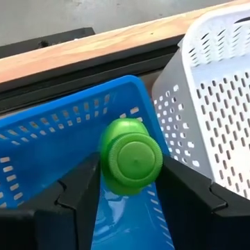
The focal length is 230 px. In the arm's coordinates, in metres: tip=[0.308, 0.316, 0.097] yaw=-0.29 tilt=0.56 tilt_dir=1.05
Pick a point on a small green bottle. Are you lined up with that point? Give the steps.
Small green bottle: at (130, 156)
Where the gripper would land: (128, 165)
Offset right in the image ≈ -0.004 m
Offset up in the image ≈ 0.003 m
Image right, in the arm's axes = (cos(yaw), sin(yaw)) = (cos(-0.29), sin(-0.29)) = (0.958, -0.286)
Image up, in the arm's axes = (-sin(yaw), cos(yaw)) = (0.286, 0.958)
Move = offset right * image right + offset up * image up = -0.004 * (0.958, -0.286) + 0.003 * (0.286, 0.958) = (-0.003, 0.004) m
New position = tip + move = (0.308, 0.316) + (-0.003, 0.004) = (0.305, 0.320) m
Length of the move = sqrt((-0.003)^2 + 0.004^2) = 0.005 m
Lined up (within 0.02 m)? 0.005 < 0.02, so yes
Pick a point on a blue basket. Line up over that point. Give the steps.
Blue basket: at (33, 150)
Where the gripper would land: (128, 165)
Offset right in the image ≈ -0.059 m
Offset up in the image ≈ 0.015 m
Image right, in the arm's axes = (cos(yaw), sin(yaw)) = (cos(-0.29), sin(-0.29)) = (0.958, -0.286)
Image up, in the arm's axes = (-sin(yaw), cos(yaw)) = (0.286, 0.958)
Move = offset right * image right + offset up * image up = -0.059 * (0.958, -0.286) + 0.015 * (0.286, 0.958) = (-0.052, 0.031) m
New position = tip + move = (0.308, 0.316) + (-0.052, 0.031) = (0.256, 0.347) m
Length of the move = sqrt((-0.052)^2 + 0.031^2) = 0.061 m
Already lined up (within 0.02 m)? 0.061 >= 0.02, so no
